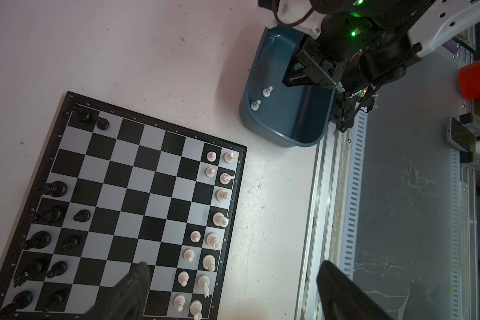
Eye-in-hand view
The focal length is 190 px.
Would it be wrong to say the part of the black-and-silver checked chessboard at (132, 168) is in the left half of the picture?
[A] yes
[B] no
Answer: [B]
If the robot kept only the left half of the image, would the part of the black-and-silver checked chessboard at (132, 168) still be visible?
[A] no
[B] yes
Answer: [B]
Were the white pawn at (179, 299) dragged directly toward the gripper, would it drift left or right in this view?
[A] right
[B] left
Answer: [A]
